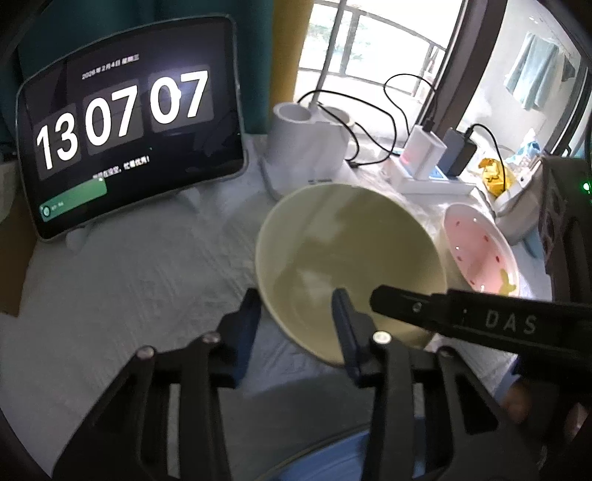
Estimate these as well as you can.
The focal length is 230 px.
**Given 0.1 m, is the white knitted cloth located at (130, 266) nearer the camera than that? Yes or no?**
No

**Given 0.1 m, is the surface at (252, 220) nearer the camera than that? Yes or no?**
No

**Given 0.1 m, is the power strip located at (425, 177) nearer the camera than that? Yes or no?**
No

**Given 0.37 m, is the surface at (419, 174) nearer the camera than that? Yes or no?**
Yes

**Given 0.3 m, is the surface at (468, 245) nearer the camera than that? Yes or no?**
Yes

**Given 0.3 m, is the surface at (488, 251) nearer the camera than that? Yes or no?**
Yes

